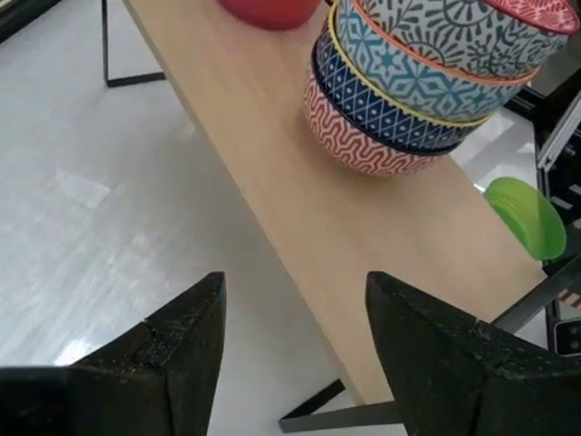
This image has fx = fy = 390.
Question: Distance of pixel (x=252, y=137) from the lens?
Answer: It's about 274 millimeters away.

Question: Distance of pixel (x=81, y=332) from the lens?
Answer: It's about 304 millimeters away.

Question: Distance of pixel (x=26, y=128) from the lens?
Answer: It's about 374 millimeters away.

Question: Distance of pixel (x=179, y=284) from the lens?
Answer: It's about 355 millimeters away.

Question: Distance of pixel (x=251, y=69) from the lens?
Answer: It's about 309 millimeters away.

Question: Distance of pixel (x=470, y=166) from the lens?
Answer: It's about 601 millimeters away.

